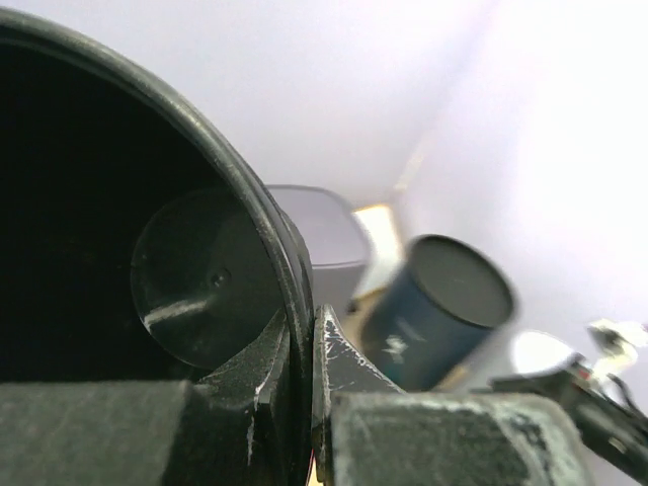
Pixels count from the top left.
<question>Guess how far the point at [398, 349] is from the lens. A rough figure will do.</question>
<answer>31 in.</answer>
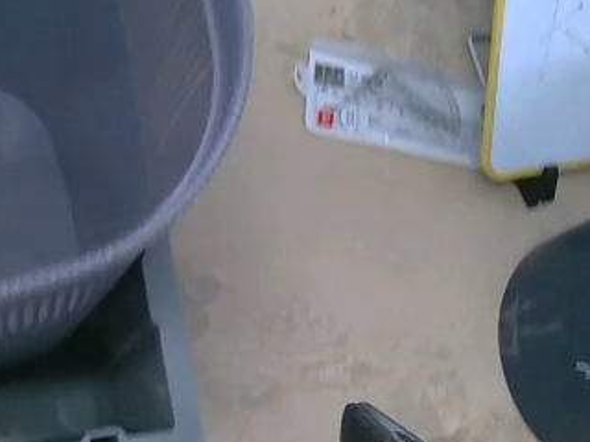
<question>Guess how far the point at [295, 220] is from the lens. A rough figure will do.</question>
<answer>22 in.</answer>
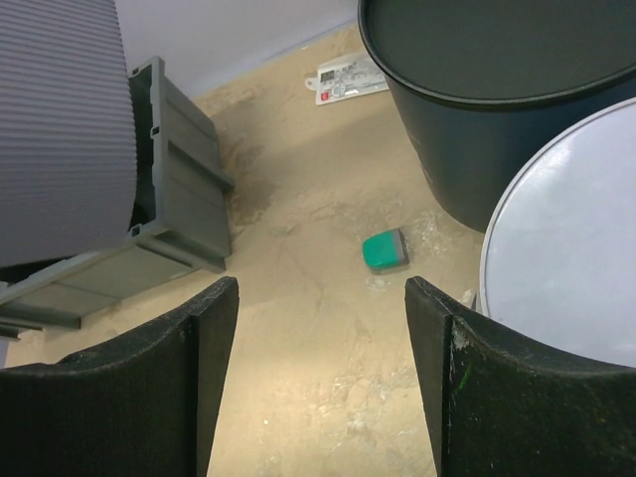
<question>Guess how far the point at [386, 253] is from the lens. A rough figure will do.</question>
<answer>19 in.</answer>
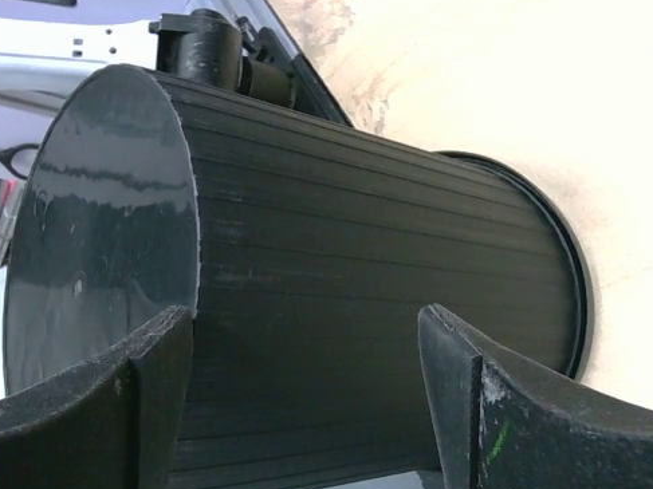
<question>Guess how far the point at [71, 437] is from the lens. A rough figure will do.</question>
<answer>3 in.</answer>
